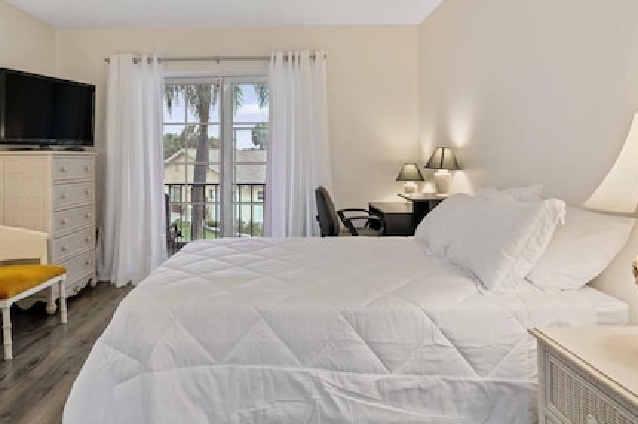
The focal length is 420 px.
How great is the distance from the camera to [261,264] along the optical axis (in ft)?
6.93

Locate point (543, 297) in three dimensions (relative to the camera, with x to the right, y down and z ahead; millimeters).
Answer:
(848, 316, 1784)

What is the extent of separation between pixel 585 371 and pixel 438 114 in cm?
289

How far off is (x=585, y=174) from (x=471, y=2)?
168cm

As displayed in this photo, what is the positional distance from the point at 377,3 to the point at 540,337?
9.87ft

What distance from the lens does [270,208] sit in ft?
13.7

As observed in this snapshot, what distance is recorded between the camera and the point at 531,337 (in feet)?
5.59

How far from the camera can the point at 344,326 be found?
1.64m

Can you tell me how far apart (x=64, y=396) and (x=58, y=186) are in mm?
1747

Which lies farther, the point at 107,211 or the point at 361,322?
the point at 107,211

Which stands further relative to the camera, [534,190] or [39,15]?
[39,15]

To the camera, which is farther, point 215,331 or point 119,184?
point 119,184

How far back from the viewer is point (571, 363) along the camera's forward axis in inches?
52.2

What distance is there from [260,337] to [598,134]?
1.70 m

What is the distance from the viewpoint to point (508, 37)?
104 inches

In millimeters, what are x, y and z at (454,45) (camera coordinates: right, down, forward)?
(1064, -1344, 3398)

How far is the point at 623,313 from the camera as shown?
1783 millimetres

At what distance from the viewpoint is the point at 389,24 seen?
13.6ft

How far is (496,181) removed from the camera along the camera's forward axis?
2903 mm

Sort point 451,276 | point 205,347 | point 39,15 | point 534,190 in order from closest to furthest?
point 205,347 < point 451,276 < point 534,190 < point 39,15

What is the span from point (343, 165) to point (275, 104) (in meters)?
0.93

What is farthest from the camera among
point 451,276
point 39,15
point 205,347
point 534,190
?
point 39,15

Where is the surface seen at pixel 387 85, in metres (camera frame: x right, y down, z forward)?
(0.68, -1.30, 4.25)
